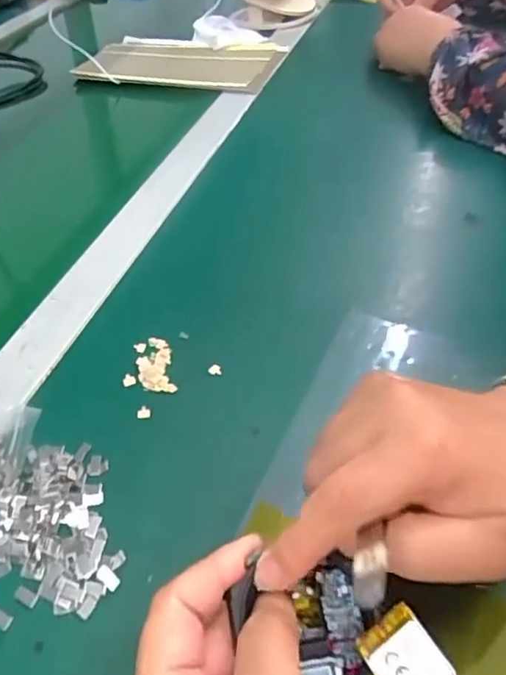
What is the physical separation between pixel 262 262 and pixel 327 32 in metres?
0.422

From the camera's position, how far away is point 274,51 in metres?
0.691

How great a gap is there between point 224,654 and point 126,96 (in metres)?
0.605

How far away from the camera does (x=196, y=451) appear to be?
0.328 meters

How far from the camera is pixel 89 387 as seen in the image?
13.93 inches

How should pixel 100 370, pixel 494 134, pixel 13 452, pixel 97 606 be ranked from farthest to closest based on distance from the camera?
pixel 494 134
pixel 100 370
pixel 13 452
pixel 97 606

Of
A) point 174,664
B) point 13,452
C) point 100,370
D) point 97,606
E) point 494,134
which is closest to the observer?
point 174,664

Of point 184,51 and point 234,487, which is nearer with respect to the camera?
point 234,487

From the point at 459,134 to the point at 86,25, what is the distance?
2.626 ft

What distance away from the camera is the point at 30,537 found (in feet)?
0.943

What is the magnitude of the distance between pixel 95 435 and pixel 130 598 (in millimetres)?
85

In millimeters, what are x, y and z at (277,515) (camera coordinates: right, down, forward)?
(9, 79, 299)

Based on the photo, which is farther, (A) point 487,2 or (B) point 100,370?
(A) point 487,2

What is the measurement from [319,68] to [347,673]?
2.051ft

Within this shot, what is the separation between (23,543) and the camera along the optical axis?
11.23 inches

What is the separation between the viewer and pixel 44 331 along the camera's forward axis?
0.379 meters

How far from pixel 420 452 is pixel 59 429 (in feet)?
0.642

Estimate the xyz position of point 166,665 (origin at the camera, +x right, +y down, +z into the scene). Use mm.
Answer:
(-30, 103, 212)

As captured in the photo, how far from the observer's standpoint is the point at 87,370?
1.190ft

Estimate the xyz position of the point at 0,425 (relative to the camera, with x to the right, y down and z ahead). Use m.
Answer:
(-0.141, 0.047, 0.325)

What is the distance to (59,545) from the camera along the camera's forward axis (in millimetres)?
288

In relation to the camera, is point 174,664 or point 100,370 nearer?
point 174,664

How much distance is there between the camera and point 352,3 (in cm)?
84.6
